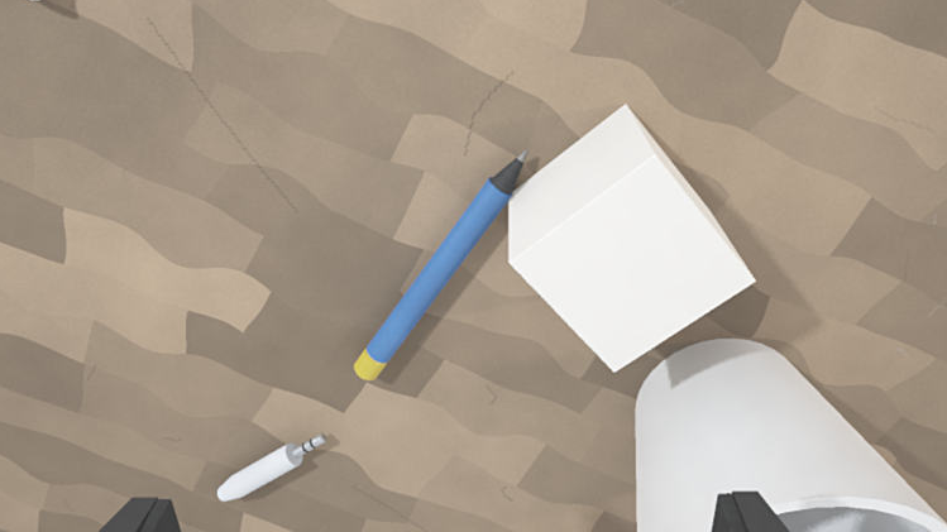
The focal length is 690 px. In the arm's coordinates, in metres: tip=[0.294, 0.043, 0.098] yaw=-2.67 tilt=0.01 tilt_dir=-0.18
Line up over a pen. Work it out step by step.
Pen: at (439, 269)
Going straight down, the gripper lands at: (474, 242)
Gap right in the image ~ -0.010 m
Gap up in the image ~ -0.005 m
Image right, in the arm's axes = (cos(yaw), sin(yaw)) = (cos(-2.67), sin(-2.67)) = (-0.891, -0.454)
Image up, in the arm's axes = (-sin(yaw), cos(yaw)) = (0.454, -0.891)
Move = gap right * image right + gap up * image up = -0.010 * (-0.891, -0.454) + (-0.005) * (0.454, -0.891) = (0.007, 0.009) m
New position = tip + move = (0.294, 0.043) + (0.007, 0.009) = (0.301, 0.052) m
Distance to move = sqrt(0.007**2 + 0.009**2) = 0.011 m
Lined up before moving (within 0.02 m)? 0.011 < 0.02, so yes
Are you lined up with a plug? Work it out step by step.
Plug: at (267, 469)
Going straight down, the gripper lands at: (474, 242)
Gap right in the image ~ -0.075 m
Gap up in the image ~ -0.085 m
Image right, in the arm's axes = (cos(yaw), sin(yaw)) = (cos(-2.67), sin(-2.67)) = (-0.891, -0.454)
Image up, in the arm's axes = (-sin(yaw), cos(yaw)) = (0.454, -0.891)
Move = gap right * image right + gap up * image up = -0.075 * (-0.891, -0.454) + (-0.085) * (0.454, -0.891) = (0.028, 0.110) m
New position = tip + move = (0.294, 0.043) + (0.028, 0.110) = (0.322, 0.153) m
Distance to move = sqrt(0.028**2 + 0.110**2) = 0.114 m
Lined up (within 0.02 m)? 0.114 >= 0.02, so no
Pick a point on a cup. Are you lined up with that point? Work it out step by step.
Cup: at (761, 445)
Going straight down, the gripper lands at: (474, 242)
Gap right in the image ~ 0.074 m
Gap up in the image ~ -0.029 m
Image right, in the arm's axes = (cos(yaw), sin(yaw)) = (cos(-2.67), sin(-2.67)) = (-0.891, -0.454)
Image up, in the arm's axes = (-sin(yaw), cos(yaw)) = (0.454, -0.891)
Move = gap right * image right + gap up * image up = 0.074 * (-0.891, -0.454) + (-0.029) * (0.454, -0.891) = (-0.079, -0.008) m
New position = tip + move = (0.294, 0.043) + (-0.079, -0.008) = (0.215, 0.035) m
Distance to move = sqrt((-0.079)**2 + (-0.008)**2) = 0.079 m
Lined up (within 0.02 m)? 0.079 >= 0.02, so no
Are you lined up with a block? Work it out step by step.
Block: at (621, 241)
Going straight down, the gripper lands at: (474, 242)
Gap right in the image ~ 0.038 m
Gap up in the image ~ 0.021 m
Image right, in the arm's axes = (cos(yaw), sin(yaw)) = (cos(-2.67), sin(-2.67)) = (-0.891, -0.454)
Image up, in the arm's axes = (-sin(yaw), cos(yaw)) = (0.454, -0.891)
Move = gap right * image right + gap up * image up = 0.038 * (-0.891, -0.454) + 0.021 * (0.454, -0.891) = (-0.024, -0.036) m
New position = tip + move = (0.294, 0.043) + (-0.024, -0.036) = (0.270, 0.007) m
Distance to move = sqrt((-0.024)**2 + (-0.036)**2) = 0.043 m
Lined up (within 0.02 m)? 0.043 >= 0.02, so no
